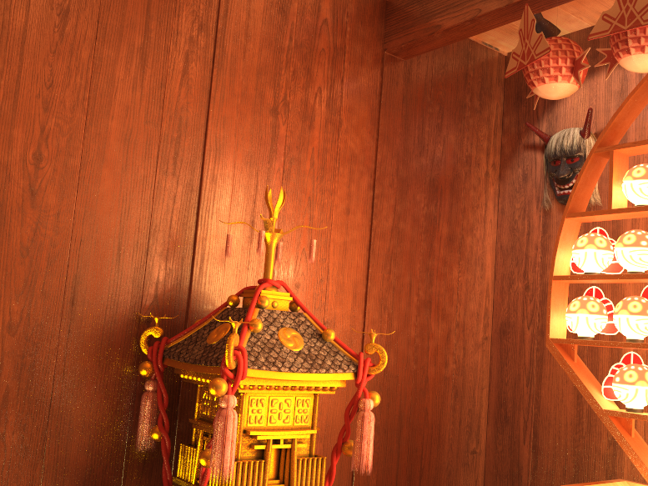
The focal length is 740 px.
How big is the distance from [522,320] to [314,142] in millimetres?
1315

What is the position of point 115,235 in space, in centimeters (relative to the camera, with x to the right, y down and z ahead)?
(-68, -2, 246)

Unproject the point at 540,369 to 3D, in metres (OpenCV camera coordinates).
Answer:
(0.98, 0.58, 3.31)

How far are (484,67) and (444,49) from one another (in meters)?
0.28

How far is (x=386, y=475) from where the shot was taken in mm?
3107

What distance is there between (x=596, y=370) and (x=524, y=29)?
1.49 m

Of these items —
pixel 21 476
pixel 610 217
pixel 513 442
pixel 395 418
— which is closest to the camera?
pixel 21 476

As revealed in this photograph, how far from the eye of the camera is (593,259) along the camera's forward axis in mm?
2468

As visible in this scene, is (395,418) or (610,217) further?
(395,418)

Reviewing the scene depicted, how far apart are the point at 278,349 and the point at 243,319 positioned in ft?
0.50

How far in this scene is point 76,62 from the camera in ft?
7.90

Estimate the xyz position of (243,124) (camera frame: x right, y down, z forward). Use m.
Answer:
(-0.30, -0.44, 2.77)

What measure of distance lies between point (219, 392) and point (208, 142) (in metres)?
1.01

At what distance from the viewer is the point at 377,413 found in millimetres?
3082

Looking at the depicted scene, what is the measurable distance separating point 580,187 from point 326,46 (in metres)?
1.18

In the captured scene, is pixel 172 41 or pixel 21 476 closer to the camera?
pixel 21 476

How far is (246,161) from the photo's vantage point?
109 inches

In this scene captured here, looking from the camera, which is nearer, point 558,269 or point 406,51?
point 558,269

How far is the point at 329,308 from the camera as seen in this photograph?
9.75 feet

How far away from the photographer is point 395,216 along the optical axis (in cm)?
322

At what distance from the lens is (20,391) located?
225cm

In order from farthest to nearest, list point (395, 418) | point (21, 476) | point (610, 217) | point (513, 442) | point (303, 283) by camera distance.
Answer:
point (513, 442)
point (395, 418)
point (303, 283)
point (610, 217)
point (21, 476)

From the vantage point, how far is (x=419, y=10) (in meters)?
3.07
